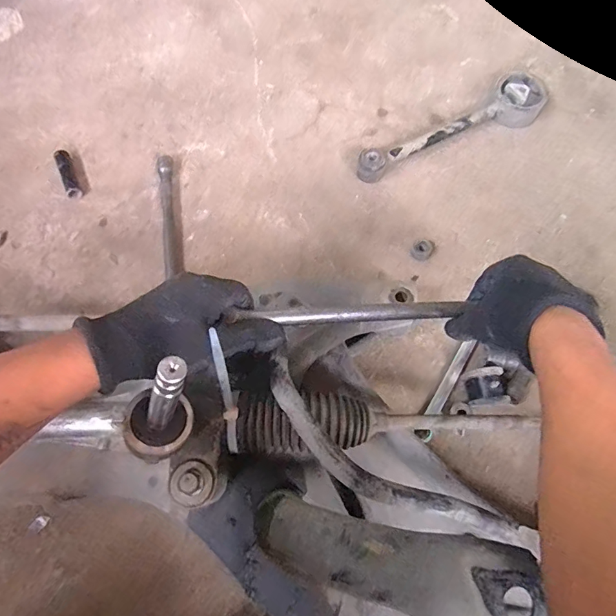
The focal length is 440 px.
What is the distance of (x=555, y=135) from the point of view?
0.657m

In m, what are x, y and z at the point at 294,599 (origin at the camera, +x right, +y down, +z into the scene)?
(-0.012, 0.262, 0.393)

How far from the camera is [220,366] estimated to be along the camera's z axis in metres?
0.349

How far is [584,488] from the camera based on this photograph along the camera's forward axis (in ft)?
0.744

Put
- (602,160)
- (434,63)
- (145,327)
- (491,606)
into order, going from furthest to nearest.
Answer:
1. (434,63)
2. (602,160)
3. (145,327)
4. (491,606)

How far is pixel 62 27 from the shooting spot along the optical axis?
0.746 m

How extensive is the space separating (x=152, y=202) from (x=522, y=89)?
55.8 centimetres

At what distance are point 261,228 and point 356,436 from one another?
322 mm

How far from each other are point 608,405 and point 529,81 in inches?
22.80

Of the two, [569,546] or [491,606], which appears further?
[491,606]

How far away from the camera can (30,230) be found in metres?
0.605

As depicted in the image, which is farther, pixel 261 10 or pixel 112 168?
pixel 261 10

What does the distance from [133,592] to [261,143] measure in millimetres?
591

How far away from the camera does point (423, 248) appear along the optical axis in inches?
22.80

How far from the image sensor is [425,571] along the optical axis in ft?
0.863

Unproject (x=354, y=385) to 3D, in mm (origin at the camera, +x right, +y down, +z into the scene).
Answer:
(51, 85, 481)

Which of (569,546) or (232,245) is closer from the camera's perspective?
(569,546)

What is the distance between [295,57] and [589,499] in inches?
28.54

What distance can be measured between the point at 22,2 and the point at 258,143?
20.35 inches

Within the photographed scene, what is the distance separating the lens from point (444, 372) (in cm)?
53.3

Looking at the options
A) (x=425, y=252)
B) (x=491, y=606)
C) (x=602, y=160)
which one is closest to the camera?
(x=491, y=606)

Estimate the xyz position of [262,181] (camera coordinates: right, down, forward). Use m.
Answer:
(-0.066, -0.184, 0.635)

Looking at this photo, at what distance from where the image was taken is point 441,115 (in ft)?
2.197
